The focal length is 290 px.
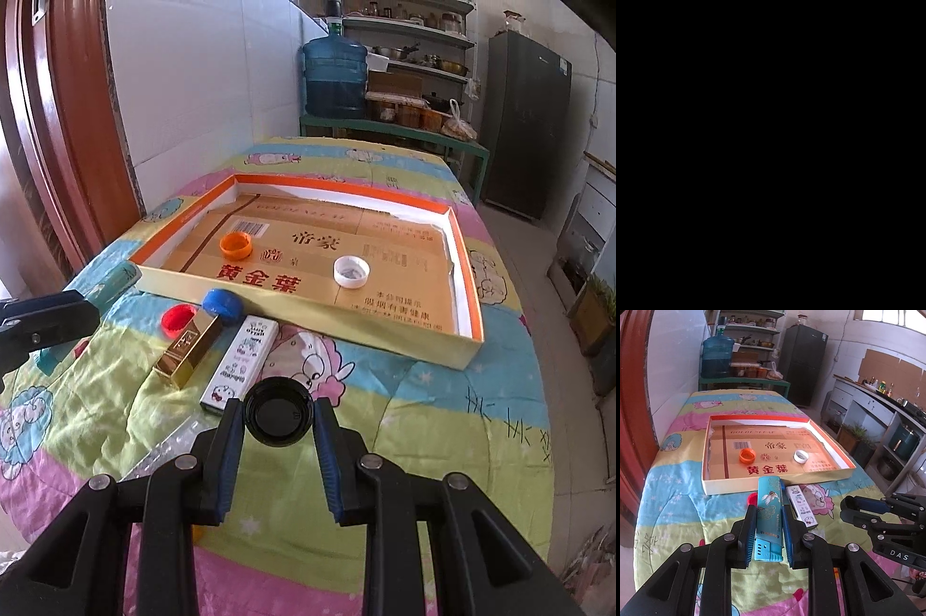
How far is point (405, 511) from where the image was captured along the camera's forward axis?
5.6cm

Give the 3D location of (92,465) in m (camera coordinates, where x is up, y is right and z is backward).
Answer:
(-0.101, -0.138, -0.128)

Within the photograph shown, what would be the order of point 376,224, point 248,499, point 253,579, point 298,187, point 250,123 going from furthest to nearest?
point 250,123 > point 298,187 > point 376,224 > point 248,499 > point 253,579

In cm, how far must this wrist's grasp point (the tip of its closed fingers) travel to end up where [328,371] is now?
7.0

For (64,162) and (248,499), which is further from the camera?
(64,162)

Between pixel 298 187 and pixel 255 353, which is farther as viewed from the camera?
pixel 298 187

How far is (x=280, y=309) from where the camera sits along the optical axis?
0.21 m

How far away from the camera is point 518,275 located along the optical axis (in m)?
1.22

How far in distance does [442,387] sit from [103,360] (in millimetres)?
259

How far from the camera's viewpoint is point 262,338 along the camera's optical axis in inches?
7.78

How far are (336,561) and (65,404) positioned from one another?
21.8 centimetres

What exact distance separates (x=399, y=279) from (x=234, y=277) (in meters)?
0.15

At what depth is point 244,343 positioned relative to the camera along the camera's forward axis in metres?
0.19

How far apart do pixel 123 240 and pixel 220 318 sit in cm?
23.4

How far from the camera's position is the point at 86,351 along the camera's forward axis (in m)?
0.19

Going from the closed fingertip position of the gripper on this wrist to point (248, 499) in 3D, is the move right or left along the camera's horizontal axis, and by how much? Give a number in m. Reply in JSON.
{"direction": "left", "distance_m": 0.019}

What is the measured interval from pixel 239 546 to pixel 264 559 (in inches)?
0.60

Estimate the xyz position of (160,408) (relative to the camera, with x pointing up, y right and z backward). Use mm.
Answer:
(-64, -95, -162)

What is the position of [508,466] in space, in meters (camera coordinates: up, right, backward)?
(-0.100, 0.138, -0.138)

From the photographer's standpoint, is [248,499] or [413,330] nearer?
[248,499]

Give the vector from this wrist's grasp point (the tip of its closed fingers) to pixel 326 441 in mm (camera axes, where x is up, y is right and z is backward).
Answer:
(3, 18, 37)

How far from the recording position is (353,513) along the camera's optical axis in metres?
0.06

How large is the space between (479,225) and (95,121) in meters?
0.55

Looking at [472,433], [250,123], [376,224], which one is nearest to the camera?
[472,433]

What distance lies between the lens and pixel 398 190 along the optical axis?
434 mm

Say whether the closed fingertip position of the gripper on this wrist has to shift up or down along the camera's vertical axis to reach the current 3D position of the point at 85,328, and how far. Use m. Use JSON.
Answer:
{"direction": "up", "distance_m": 0.038}

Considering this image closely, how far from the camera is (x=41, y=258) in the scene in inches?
16.05
